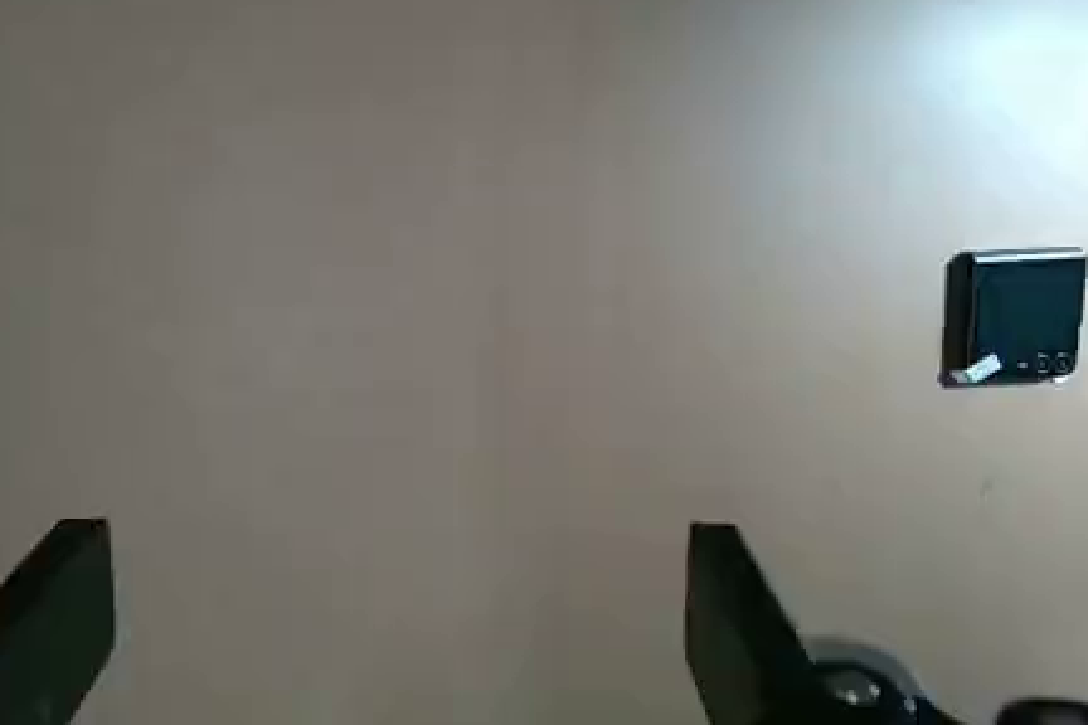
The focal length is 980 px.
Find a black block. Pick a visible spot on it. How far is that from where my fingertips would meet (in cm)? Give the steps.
Where the fingertips would meet: at (406, 537), depth ≈ 15.6 cm
Black block: at (1018, 318), depth ≈ 62.9 cm
Forward = object depth - fingertip depth = 62.9 - 15.6 = 47.3 cm
Right of the fingertips ≈ 37.2 cm
Down from the fingertips ≈ 1.3 cm
Distance = √(forward² + right² + down²) = √(47.3² + 37.2² + 1.3²) = 60.2 cm
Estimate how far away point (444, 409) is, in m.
0.646
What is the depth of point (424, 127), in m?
0.610
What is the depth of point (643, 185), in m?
0.616
